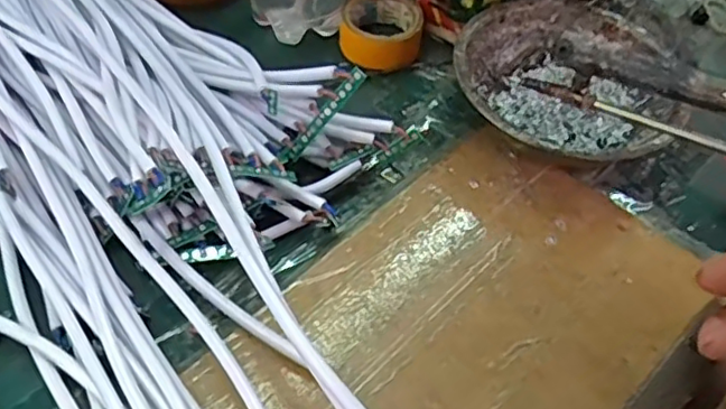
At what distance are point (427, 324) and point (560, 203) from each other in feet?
0.361

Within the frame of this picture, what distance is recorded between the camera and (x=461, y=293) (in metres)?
0.335

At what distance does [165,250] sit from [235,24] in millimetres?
198

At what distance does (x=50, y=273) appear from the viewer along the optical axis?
0.311 m

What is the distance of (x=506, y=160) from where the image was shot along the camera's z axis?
391 mm

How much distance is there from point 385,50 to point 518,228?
144 millimetres

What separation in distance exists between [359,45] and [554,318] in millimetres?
208

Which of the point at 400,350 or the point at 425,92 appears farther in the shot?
the point at 425,92

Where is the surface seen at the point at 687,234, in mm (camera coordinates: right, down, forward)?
(172, 16, 370)

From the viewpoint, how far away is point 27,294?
314 mm

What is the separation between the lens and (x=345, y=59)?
17.46 inches

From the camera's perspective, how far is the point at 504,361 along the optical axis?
315mm

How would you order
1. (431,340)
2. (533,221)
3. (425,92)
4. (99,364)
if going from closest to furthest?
(99,364) → (431,340) → (533,221) → (425,92)

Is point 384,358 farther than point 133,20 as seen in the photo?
No

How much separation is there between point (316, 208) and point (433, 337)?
8.7cm

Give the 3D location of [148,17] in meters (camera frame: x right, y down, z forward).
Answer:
(-0.128, -0.112, 0.401)

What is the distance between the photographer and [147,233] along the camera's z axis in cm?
33.6

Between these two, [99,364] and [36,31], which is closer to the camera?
[99,364]

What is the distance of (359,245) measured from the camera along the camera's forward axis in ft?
1.145

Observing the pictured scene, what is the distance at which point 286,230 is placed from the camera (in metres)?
0.350

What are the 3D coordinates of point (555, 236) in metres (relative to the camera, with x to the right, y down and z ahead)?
(0.100, 0.017, 0.361)

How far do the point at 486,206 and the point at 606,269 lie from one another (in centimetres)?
6.7

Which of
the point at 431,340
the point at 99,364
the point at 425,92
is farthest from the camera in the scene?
the point at 425,92
